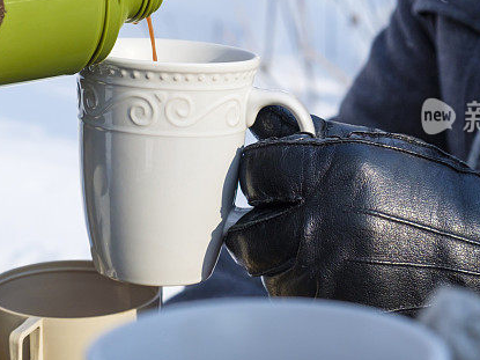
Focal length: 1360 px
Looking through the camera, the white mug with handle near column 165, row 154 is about 58.7 centimetres away.
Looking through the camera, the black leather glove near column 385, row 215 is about 57.2 centimetres away.
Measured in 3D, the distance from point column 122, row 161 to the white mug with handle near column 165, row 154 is 2.1 centimetres.
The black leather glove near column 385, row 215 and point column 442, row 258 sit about 3.2 centimetres from each other.
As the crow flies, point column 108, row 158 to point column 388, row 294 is 13.5 centimetres.
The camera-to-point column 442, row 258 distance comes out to 58.0 centimetres.
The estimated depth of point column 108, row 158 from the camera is 59.7 centimetres.
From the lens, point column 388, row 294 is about 58.1 centimetres away.
